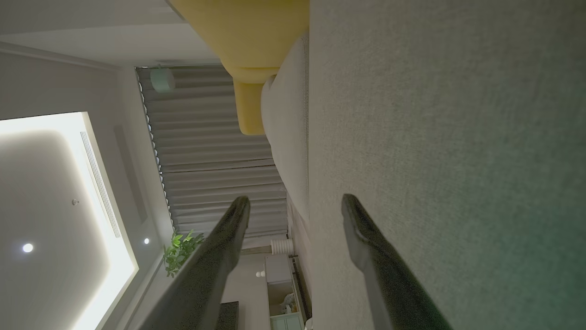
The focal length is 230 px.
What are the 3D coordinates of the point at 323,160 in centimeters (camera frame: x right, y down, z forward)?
(4.0, -0.5, 29.8)

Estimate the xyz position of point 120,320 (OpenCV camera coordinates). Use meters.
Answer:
(-2.091, 1.879, 2.519)

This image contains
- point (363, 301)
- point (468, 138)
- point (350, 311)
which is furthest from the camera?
point (350, 311)

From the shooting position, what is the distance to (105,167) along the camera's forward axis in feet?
8.954

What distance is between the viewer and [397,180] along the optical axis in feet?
0.481

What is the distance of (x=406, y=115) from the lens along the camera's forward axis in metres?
0.138

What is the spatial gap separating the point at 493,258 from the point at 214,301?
11.0 centimetres

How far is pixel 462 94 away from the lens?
0.102 m

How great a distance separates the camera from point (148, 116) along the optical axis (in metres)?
3.475

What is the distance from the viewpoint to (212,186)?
389.3 cm

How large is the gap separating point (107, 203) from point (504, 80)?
11.353ft

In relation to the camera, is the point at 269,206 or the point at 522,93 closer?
the point at 522,93

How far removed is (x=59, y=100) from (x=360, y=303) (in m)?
3.230

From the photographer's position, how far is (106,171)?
9.227 ft

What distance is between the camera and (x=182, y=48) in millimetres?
2345

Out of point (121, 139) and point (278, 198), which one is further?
point (278, 198)

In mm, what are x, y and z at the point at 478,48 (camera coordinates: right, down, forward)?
(76, -47, 94)

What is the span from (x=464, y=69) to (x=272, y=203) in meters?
4.120

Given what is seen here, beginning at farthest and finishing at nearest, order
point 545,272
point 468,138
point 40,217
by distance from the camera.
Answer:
point 40,217 → point 468,138 → point 545,272

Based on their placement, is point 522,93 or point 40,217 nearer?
point 522,93

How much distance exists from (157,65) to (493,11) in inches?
156.48

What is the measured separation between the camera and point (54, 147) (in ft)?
6.725

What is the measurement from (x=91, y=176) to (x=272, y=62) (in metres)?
2.492
